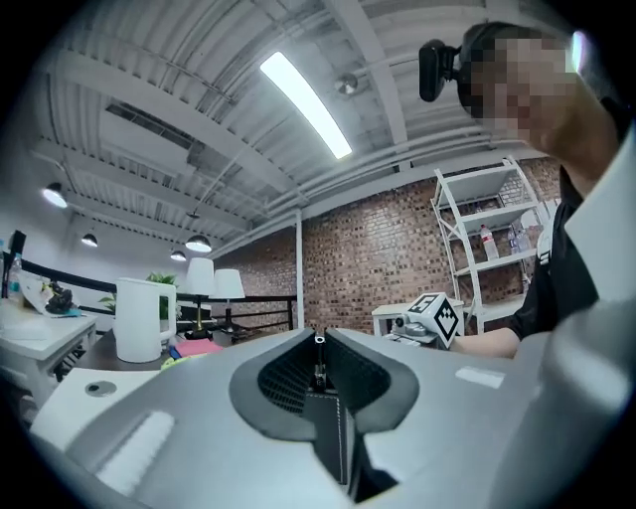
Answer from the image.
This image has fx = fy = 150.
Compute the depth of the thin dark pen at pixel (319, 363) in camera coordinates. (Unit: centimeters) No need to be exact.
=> 10 cm
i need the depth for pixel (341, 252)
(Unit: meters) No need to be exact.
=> 2.41 m
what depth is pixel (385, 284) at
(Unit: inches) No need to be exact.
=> 77 in
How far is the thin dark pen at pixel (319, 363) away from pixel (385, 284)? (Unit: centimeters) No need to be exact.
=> 211 cm
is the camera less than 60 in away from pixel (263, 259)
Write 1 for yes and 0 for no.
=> 0
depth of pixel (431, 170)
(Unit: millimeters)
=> 1889 mm
